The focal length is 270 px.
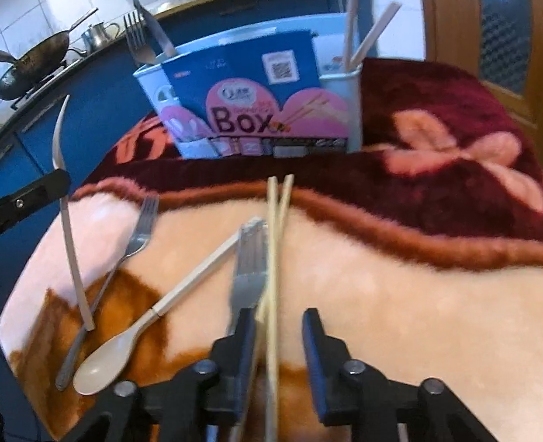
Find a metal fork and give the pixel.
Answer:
(250, 268)

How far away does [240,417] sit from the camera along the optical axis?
0.203 feet

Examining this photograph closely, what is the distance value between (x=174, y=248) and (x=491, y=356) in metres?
0.21

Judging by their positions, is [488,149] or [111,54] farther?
[111,54]

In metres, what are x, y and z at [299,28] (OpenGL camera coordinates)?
(0.022, 0.164, -0.184)

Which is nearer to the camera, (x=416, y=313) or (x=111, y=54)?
(x=416, y=313)

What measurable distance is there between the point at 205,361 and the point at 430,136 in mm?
257

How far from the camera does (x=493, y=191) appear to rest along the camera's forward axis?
14.4cm

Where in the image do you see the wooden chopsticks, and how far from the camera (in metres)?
[274,277], 0.144 metres

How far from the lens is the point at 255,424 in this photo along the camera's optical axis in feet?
0.31

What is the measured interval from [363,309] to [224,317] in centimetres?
7.4

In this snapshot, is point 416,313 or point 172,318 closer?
point 416,313

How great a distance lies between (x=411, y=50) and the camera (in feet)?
3.56

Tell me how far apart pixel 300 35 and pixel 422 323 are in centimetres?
17.6

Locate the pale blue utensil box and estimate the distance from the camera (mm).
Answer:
[250,89], 180 mm

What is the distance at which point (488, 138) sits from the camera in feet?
0.63

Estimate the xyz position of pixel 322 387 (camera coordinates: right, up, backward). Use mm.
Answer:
(15, -49, -68)

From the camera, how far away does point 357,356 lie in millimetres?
107

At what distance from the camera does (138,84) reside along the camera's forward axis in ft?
2.03

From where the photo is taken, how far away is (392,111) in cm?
24.1
